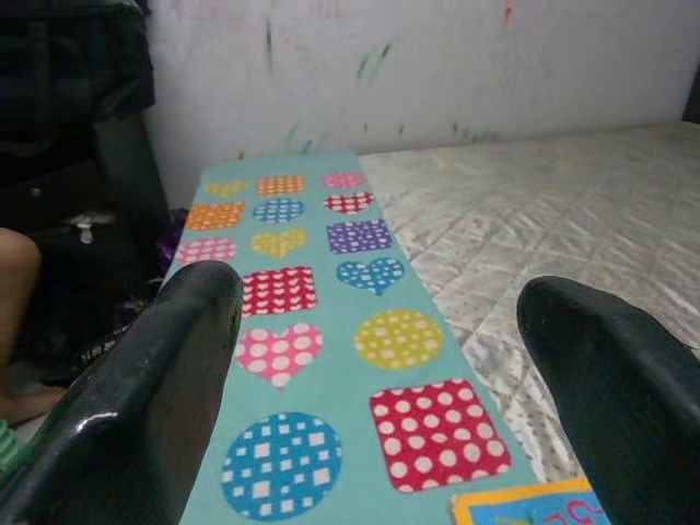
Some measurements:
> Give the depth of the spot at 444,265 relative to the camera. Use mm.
840 mm
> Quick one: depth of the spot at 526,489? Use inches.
17.8 in
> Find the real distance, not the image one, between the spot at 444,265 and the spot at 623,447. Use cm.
78.3 cm
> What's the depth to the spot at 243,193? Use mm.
1163 mm
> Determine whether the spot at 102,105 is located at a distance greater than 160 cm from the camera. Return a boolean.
false
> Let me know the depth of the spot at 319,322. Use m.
0.705 m
